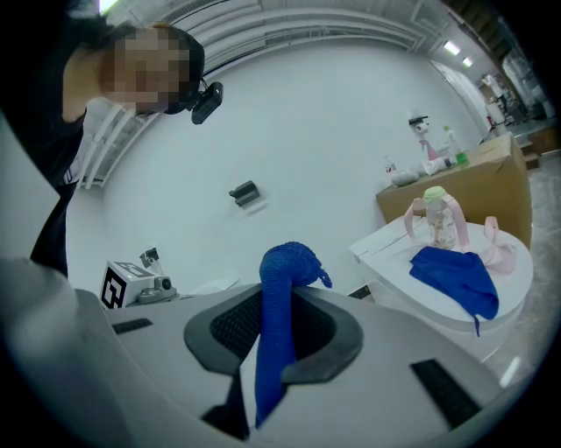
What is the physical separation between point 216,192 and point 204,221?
0.802ft

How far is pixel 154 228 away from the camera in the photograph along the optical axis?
3.295 feet

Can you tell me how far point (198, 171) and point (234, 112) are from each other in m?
0.600

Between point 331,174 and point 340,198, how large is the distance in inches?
6.81

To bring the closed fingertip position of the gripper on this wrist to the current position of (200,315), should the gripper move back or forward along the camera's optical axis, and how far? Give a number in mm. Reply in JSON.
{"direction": "back", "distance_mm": 55}

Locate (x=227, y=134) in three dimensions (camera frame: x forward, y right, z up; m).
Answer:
(0.917, -0.408, 0.702)

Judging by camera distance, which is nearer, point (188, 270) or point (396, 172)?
point (396, 172)

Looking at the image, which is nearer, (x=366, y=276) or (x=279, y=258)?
(x=279, y=258)

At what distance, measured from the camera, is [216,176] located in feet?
3.031

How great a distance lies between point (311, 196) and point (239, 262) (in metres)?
0.688

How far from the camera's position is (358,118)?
81.3 centimetres

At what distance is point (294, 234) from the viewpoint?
2.854 feet

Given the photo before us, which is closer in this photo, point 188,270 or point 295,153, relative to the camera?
point 295,153

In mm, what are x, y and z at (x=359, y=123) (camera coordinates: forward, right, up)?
(813, 653, 779)

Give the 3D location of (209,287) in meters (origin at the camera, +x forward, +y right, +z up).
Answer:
(0.640, -0.383, -0.370)

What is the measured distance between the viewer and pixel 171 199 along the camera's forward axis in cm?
97.6

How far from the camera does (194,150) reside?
95.0 centimetres

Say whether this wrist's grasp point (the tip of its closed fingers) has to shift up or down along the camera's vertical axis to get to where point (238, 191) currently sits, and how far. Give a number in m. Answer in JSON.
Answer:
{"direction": "up", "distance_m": 0.244}

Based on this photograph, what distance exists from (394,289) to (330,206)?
0.629 meters

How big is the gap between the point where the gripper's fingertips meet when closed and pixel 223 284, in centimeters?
66.5

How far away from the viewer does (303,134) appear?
85.8 cm

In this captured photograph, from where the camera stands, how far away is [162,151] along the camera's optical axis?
995 mm

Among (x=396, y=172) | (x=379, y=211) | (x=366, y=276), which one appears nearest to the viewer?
(x=366, y=276)

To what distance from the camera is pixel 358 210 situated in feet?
2.700

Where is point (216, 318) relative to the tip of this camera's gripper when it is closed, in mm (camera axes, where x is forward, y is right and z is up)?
(-54, -24, 4)

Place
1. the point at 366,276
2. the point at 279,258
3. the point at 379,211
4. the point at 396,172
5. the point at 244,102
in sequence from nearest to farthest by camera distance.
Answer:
the point at 279,258, the point at 366,276, the point at 396,172, the point at 379,211, the point at 244,102

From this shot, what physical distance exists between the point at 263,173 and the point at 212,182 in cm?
40.1
